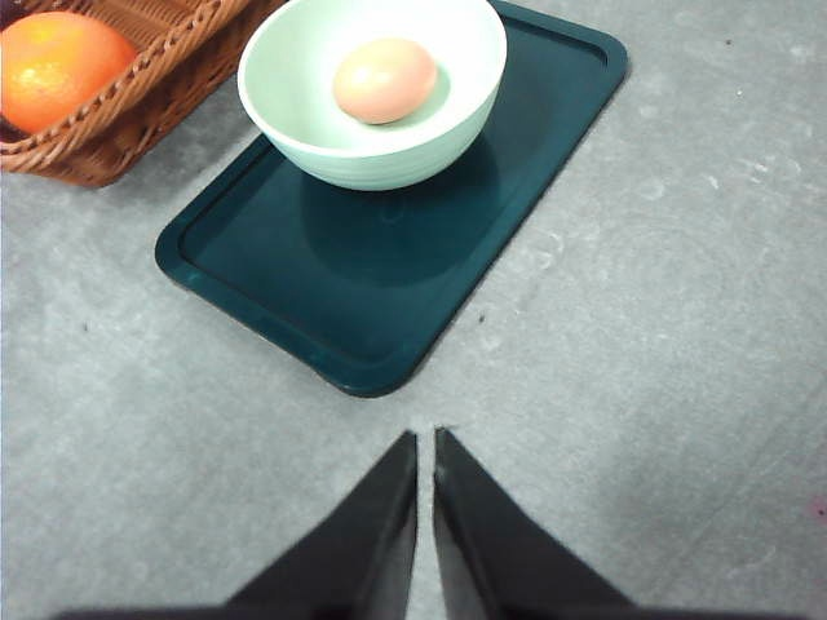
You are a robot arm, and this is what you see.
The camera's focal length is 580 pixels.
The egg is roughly 5.7 centimetres across.
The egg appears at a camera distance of 30.4 centimetres.
